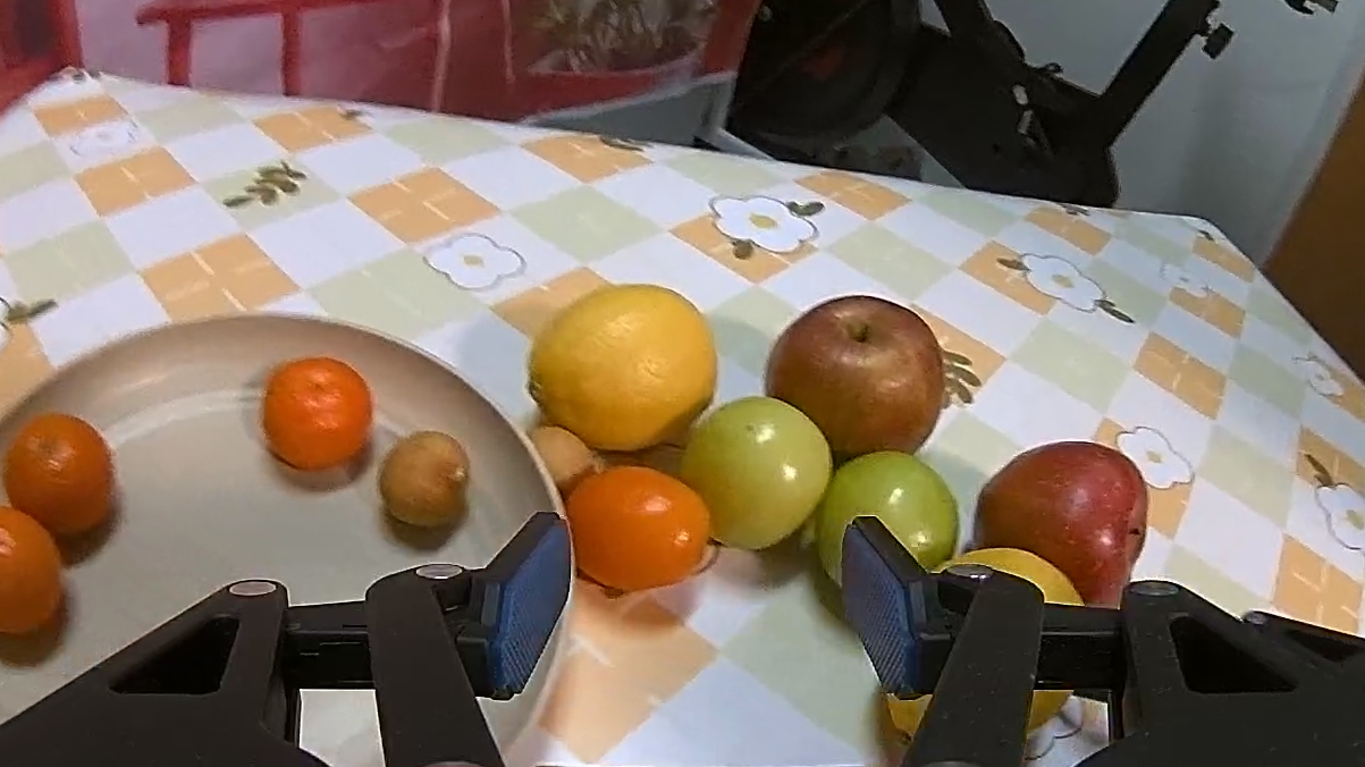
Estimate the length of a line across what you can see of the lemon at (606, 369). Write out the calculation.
Real size ≈ 6.1 cm
Edge pixels: (528, 369), (717, 369)
Size in pixels = 717 - 528 = 189 px
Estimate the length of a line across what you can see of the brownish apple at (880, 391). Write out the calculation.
Real size ≈ 6.0 cm
Edge pixels: (802, 314), (928, 438)
Size in pixels = sqrt((928 - 802)^2 + (438 - 314)^2) = 177 px
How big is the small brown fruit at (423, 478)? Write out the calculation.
Real size ≈ 2.8 cm
Edge pixels: (423, 432), (423, 528)
Size in pixels = 528 - 432 = 96 px
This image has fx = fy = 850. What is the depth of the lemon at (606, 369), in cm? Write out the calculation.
Depth = focal length * real size / size in pixels = 850 * 6.1 / 189 = 27.4 cm
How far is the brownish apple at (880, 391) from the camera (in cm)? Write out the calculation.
Depth = focal length * real size / size in pixels = 850 * 6.0 / 177 = 28.8 cm
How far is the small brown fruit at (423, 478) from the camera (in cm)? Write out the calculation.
Depth = focal length * real size / size in pixels = 850 * 2.8 / 96 = 24.8 cm
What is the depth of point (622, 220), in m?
0.413
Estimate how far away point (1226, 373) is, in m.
0.421
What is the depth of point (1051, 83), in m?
1.063
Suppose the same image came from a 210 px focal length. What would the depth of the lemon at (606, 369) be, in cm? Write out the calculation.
Depth = focal length * real size / size in pixels = 210 * 6.1 / 189 = 6.8 cm
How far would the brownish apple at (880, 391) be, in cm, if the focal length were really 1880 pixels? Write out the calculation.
Depth = focal length * real size / size in pixels = 1880 * 6.0 / 177 = 63.7 cm
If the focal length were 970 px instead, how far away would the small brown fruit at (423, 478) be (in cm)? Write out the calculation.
Depth = focal length * real size / size in pixels = 970 * 2.8 / 96 = 28.3 cm
